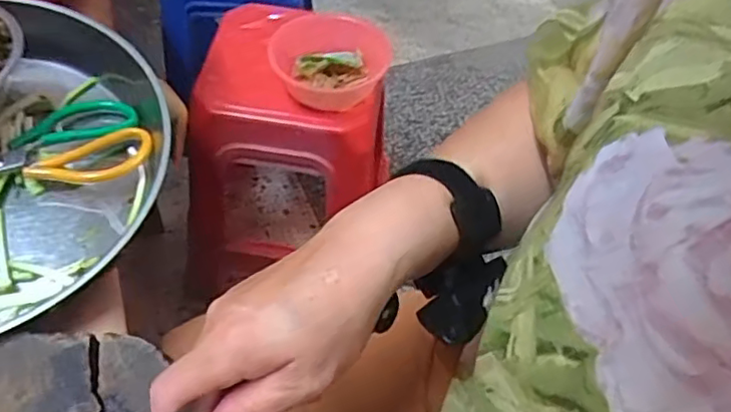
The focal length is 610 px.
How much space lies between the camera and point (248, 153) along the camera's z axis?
3.179 feet

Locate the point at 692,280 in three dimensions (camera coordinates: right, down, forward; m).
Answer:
(0.113, 0.026, 0.219)

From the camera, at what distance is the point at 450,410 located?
438 mm

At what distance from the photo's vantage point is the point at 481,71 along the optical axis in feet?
6.071

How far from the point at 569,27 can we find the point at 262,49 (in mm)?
722

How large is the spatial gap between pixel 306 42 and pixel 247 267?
461 mm

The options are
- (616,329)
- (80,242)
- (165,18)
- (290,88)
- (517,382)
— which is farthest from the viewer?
(165,18)

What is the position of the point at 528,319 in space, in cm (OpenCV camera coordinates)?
(7.5, 5.2, 28.6)

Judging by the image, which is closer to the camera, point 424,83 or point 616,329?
point 616,329

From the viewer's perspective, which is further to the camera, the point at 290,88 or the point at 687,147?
the point at 290,88

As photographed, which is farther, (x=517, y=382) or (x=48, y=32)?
(x=48, y=32)

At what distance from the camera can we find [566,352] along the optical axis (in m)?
0.266

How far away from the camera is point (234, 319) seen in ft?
0.930

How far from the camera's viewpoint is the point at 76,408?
0.390 meters

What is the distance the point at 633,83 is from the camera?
0.246 meters

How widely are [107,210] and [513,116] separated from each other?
14.06 inches

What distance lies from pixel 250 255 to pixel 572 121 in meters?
0.921

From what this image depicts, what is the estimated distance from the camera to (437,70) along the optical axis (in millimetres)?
1869

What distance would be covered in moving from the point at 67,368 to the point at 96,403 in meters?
0.034

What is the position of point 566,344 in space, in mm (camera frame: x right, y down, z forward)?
(86, 59, 267)

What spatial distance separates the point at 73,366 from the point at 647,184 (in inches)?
14.39

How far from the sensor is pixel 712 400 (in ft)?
0.747

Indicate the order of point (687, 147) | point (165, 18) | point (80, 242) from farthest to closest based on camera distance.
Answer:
point (165, 18) → point (80, 242) → point (687, 147)
